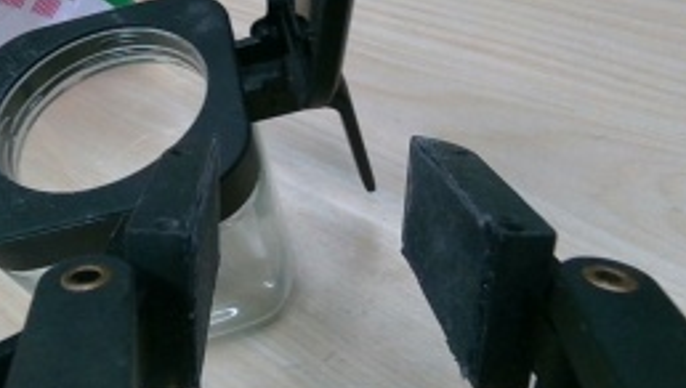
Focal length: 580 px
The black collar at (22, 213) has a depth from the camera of 119 millimetres.
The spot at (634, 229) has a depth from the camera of 203 millimetres.
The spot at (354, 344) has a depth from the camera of 185 millimetres.
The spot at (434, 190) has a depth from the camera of 91 millimetres.
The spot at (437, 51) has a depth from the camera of 255 millimetres.
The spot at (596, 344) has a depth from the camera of 63 millimetres.
